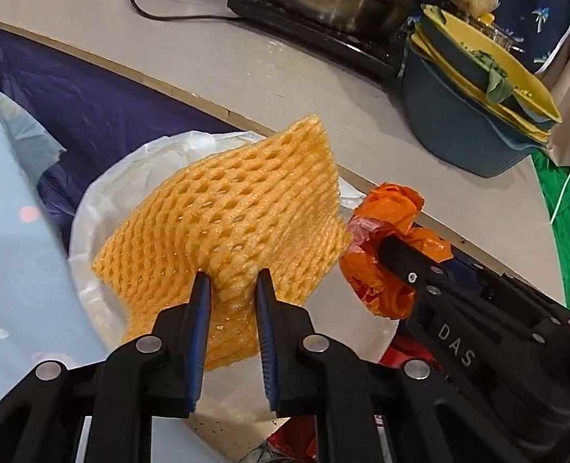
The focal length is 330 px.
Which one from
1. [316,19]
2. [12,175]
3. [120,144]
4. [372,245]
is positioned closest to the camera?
[372,245]

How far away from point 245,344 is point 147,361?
6.4 centimetres

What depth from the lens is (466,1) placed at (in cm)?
39.2

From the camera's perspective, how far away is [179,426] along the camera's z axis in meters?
0.19

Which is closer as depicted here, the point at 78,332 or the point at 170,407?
the point at 170,407

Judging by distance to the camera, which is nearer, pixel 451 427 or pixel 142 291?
pixel 451 427

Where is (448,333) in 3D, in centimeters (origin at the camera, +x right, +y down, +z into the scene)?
(6.0, 3.7, 10.6)

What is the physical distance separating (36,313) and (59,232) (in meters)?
0.09

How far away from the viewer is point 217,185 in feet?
0.41

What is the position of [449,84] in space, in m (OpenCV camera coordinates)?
(0.184, -0.149, 0.303)

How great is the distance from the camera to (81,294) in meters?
0.18

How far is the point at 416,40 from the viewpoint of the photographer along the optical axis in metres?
0.33

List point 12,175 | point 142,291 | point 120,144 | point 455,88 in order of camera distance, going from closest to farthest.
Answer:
point 142,291 → point 12,175 → point 455,88 → point 120,144

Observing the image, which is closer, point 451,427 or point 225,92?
point 451,427

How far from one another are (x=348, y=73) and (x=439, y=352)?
1.422 ft

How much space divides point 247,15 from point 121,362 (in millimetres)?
502

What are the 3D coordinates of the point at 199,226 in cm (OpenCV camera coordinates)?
(-3.1, -0.2, 11.9)

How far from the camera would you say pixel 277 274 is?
0.433 ft

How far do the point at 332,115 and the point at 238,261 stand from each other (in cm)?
29.2

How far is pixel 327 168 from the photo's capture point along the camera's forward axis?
144 millimetres

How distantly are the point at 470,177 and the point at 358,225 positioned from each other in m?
0.30

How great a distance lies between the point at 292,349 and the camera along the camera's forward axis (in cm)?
8.1

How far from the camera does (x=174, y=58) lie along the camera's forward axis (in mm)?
345
